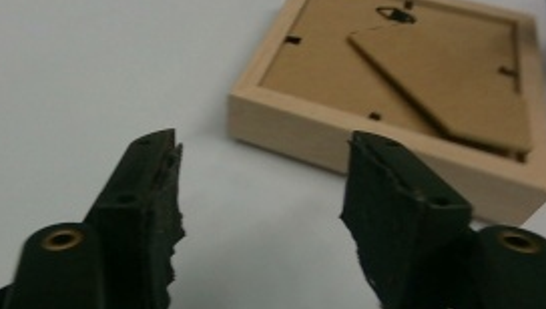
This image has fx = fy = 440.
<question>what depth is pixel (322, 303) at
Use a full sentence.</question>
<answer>Looking through the camera, pixel (322, 303) is about 155 millimetres away.</answer>
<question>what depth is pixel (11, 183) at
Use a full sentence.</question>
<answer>Looking through the camera, pixel (11, 183) is about 171 millimetres away.</answer>
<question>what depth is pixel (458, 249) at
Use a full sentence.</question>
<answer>Looking through the camera, pixel (458, 249) is about 77 millimetres away.</answer>
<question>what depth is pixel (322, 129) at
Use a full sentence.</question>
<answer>Looking through the camera, pixel (322, 129) is about 176 millimetres away.</answer>
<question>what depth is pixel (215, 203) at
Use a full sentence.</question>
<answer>Looking through the camera, pixel (215, 203) is about 177 millimetres away.</answer>
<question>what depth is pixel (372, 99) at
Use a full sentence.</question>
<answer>Looking through the camera, pixel (372, 99) is about 187 millimetres away.</answer>
